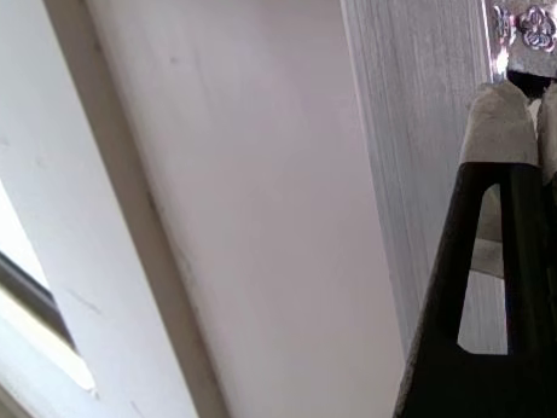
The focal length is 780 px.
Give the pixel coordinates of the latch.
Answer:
[545,25]

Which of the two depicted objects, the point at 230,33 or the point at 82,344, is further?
the point at 82,344

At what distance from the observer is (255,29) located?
559mm

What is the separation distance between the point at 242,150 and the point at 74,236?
456 millimetres

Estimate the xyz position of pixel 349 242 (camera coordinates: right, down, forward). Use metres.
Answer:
(0.055, 0.025, 0.606)

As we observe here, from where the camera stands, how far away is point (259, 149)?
25.21 inches

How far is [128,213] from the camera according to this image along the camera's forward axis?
899 mm

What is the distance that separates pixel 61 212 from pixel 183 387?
0.263 meters

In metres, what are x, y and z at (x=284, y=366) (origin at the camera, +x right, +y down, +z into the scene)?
(0.010, 0.158, 0.830)

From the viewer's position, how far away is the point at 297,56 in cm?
53.4

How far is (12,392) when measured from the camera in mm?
2239

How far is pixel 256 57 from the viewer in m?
0.577

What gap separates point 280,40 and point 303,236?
179mm

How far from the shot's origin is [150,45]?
706 mm

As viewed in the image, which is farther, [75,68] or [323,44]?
[75,68]

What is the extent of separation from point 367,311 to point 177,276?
0.357 m

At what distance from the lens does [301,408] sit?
855 millimetres

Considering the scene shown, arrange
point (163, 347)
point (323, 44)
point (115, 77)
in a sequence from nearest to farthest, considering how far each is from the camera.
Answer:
point (323, 44) → point (115, 77) → point (163, 347)
